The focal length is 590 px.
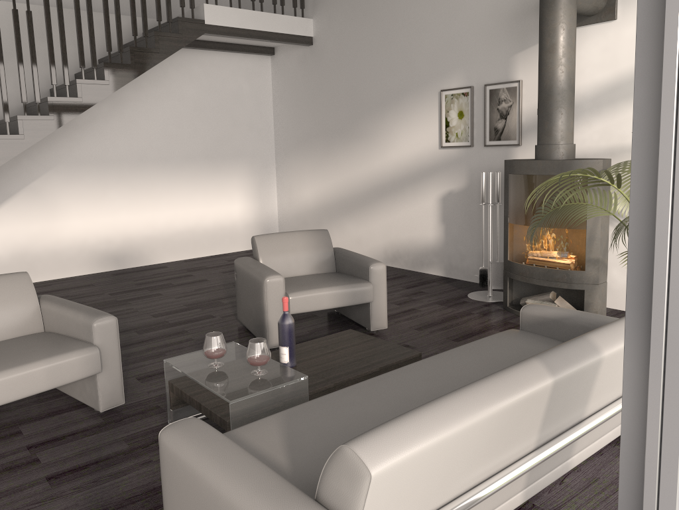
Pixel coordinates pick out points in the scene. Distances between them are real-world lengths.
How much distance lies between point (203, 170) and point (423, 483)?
22.2ft

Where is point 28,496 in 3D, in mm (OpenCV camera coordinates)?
(-1275, 1080, 2407)

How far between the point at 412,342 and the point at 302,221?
13.7ft

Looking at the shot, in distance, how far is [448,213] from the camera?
607 centimetres

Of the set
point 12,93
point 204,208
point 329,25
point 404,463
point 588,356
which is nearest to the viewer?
point 404,463

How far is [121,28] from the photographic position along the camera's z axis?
5953 mm

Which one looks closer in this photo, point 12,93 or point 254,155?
point 12,93

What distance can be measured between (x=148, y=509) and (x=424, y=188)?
4.59m

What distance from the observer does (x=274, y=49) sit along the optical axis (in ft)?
26.7

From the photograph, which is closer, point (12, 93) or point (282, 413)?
point (282, 413)

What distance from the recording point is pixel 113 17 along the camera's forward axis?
6848 mm

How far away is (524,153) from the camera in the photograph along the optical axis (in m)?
5.30

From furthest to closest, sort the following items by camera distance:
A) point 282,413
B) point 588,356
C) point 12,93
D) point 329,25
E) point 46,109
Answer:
point 329,25 → point 12,93 → point 46,109 → point 282,413 → point 588,356

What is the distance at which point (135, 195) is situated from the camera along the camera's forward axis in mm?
7195

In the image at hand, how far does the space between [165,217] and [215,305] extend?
2.55 m

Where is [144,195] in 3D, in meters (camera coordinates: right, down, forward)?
(-2.41, -0.45, 7.27)

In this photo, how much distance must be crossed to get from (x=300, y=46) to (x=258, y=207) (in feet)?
7.42

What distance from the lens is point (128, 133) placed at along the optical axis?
23.2ft

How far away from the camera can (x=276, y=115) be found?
8276 millimetres

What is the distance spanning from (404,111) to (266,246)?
261cm

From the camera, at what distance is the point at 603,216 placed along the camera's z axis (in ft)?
13.9

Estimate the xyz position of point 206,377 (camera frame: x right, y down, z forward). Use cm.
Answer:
(-61, 67, 269)

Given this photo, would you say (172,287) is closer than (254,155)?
Yes
